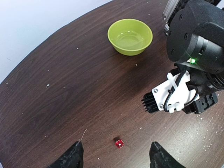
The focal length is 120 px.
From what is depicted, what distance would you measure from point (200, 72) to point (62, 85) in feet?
1.015

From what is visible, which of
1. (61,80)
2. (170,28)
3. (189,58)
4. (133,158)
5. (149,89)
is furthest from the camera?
(61,80)

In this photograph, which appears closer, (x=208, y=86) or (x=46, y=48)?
(x=208, y=86)

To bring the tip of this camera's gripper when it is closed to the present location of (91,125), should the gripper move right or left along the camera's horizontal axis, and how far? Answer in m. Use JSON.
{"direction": "left", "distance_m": 0.055}

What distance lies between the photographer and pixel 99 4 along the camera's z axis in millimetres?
384

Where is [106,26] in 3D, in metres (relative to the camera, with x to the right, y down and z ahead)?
(-0.028, -0.199, 0.349)

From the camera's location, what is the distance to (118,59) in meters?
0.309

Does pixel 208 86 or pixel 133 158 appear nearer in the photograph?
pixel 208 86

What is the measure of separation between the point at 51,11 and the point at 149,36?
0.319 meters

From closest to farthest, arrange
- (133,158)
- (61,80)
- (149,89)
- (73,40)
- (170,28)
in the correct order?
(170,28) → (133,158) → (149,89) → (61,80) → (73,40)

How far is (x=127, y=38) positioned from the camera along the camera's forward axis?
0.316 metres

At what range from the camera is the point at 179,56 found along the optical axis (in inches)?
3.81

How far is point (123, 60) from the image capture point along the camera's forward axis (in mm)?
308

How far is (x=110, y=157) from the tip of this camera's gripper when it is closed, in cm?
18.2

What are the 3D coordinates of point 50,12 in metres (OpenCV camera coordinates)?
(-0.210, -0.246, 0.291)

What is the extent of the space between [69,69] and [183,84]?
0.279 m

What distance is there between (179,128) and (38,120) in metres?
0.371

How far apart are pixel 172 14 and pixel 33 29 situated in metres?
0.445

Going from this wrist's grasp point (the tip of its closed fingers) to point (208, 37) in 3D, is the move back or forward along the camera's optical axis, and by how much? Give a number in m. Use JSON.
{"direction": "back", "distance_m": 0.023}

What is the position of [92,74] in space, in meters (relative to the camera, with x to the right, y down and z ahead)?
(-0.059, -0.034, 0.301)

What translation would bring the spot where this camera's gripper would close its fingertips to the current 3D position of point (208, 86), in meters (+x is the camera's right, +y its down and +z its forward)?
(0.135, -0.055, 0.042)

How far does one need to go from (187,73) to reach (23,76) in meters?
0.451

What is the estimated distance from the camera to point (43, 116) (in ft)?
0.898

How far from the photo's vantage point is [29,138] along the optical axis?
0.256 metres

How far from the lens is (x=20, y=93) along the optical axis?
298 mm

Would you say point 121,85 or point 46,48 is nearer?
point 121,85

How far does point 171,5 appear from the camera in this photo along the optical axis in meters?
0.241
